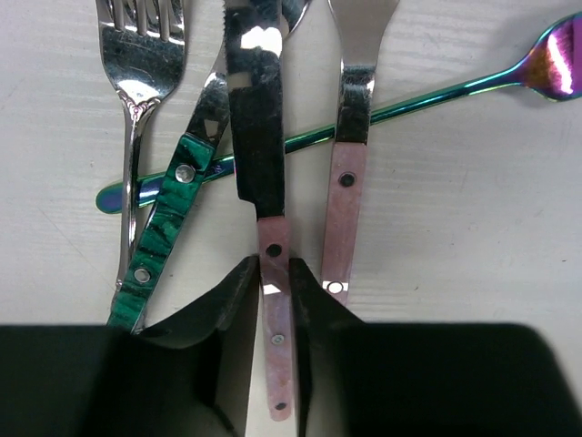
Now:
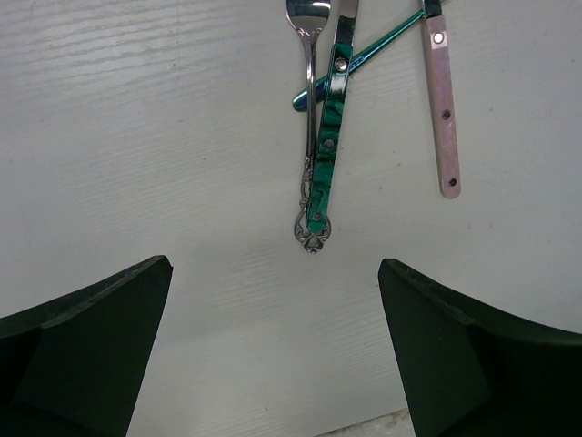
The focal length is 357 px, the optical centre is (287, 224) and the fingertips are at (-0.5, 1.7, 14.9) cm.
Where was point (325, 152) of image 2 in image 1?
[135, 283]
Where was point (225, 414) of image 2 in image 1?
out of view
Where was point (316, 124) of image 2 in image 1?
[130, 240]
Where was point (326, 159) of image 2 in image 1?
[135, 292]
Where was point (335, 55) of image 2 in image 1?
[177, 156]
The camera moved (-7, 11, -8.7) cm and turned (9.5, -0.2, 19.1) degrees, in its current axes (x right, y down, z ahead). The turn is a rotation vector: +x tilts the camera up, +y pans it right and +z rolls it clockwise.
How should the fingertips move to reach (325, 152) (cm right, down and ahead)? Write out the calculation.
Match in image 1: (135, 283)
Lens distortion: small
With the camera's turn undone = (135, 283) rotated by (-9.5, 0.2, -19.1) degrees = (167, 395)
Shift in y = 395 - 152 = 243 px
Pixels from centre = 395 - 224 = 171 px
Depth = (focal length * move down - pixels from centre * move ahead) / shift = (357 * 11 - 171 * (-8.7)) / 243 = (3927 - (-1487.7)) / 243 = 5414.7 / 243 = 22.3 cm
Right of the camera = (x - centre x) * depth / focal length = (325 - 287) * 22.3 / 357 = 2.4 cm
Down from the camera = (y - centre y) * depth / focal length = (152 - 224) * 22.3 / 357 = -4.5 cm
Offset = (right, down, depth) - fingertips = (2.4, -4.5, 22.3) - (-0.5, 1.7, 14.9) = (2.9, -6.2, 7.4) cm
Is that point where the fingertips would close? no
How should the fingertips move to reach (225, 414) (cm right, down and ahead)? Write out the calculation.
Match in image 1: out of view, so can't triangulate
Estimated depth: about 27.6 cm
Right of the camera: about -4.8 cm
Down from the camera: about 14.9 cm
Offset = (right, down, depth) - fingertips = (-4.8, 14.9, 27.6) - (-0.5, 1.7, 14.9) = (-4.3, 13.2, 12.7) cm
Is that point where the fingertips would close? no
